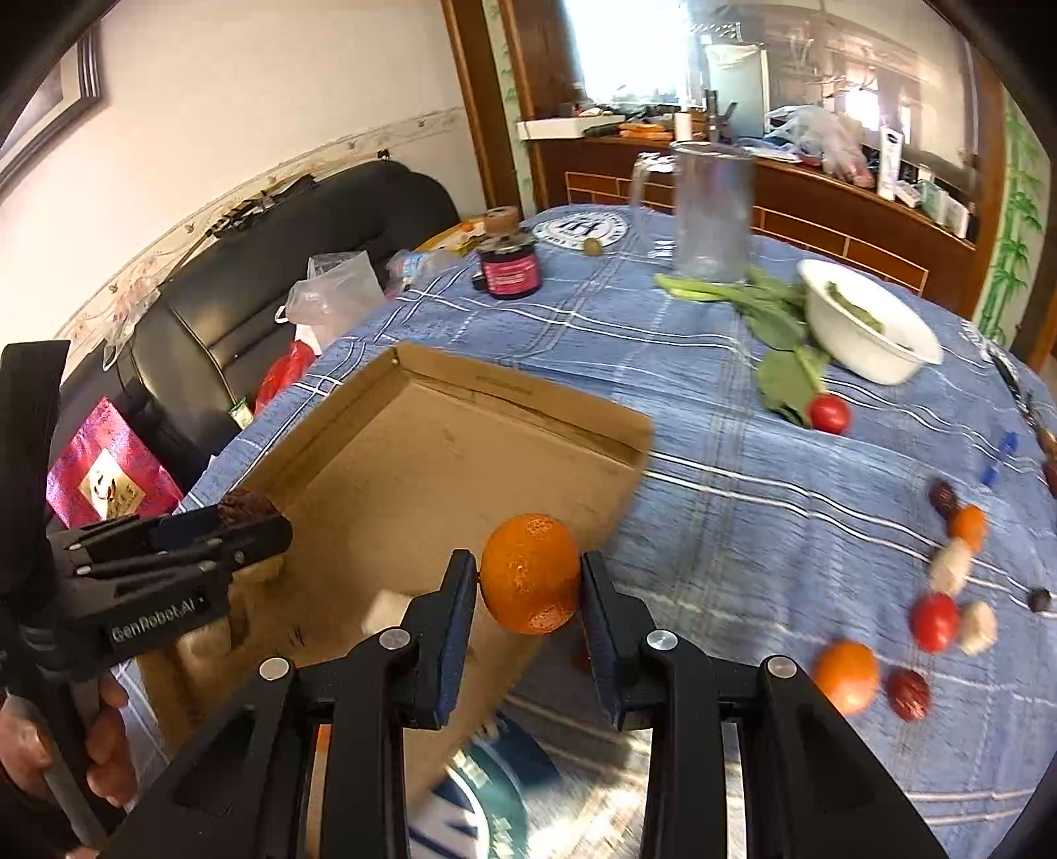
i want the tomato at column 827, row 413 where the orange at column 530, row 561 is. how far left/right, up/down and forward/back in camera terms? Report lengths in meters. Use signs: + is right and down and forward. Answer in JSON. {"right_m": -0.193, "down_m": 0.055, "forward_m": -0.102}
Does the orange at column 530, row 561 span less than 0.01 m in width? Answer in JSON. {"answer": false}
